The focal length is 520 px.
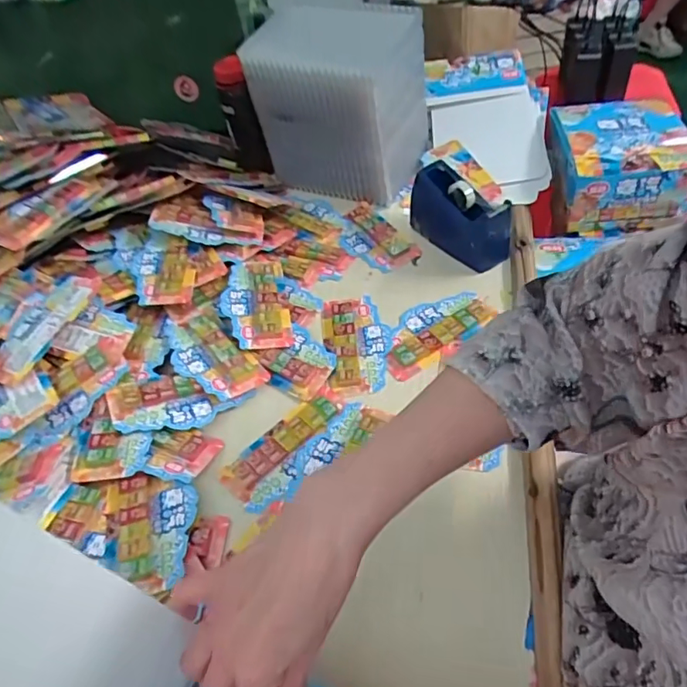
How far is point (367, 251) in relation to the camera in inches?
27.43

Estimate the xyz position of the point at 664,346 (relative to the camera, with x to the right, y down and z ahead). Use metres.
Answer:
(0.176, 0.002, 0.281)

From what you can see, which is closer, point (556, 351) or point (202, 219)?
point (556, 351)

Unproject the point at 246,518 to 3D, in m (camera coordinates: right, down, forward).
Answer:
(-0.090, 0.163, 0.485)

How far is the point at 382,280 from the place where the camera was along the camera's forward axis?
26.27 inches

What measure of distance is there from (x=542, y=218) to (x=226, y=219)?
54.1 cm

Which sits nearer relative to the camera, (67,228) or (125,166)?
(67,228)

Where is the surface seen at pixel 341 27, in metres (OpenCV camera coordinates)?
(-0.003, -0.455, 0.750)

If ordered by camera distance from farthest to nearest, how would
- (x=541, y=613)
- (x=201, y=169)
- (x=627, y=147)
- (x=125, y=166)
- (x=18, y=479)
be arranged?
(x=125, y=166) > (x=201, y=169) > (x=627, y=147) > (x=18, y=479) > (x=541, y=613)

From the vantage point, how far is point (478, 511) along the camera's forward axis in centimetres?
44.9

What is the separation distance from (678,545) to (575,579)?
12.3 cm

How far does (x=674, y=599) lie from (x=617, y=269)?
0.18 meters

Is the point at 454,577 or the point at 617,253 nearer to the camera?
the point at 617,253

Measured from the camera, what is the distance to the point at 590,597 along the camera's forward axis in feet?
1.19

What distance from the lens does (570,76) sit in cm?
106.6

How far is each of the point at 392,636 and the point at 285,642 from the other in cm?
15.2

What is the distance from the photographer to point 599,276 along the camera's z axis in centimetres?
31.1

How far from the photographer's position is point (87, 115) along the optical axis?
838mm

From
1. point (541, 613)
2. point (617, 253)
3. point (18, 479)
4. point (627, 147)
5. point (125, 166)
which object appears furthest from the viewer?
point (125, 166)

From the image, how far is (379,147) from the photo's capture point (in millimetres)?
681

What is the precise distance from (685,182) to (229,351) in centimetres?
59.4

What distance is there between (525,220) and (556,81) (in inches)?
22.20

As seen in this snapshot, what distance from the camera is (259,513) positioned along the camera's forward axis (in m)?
0.49
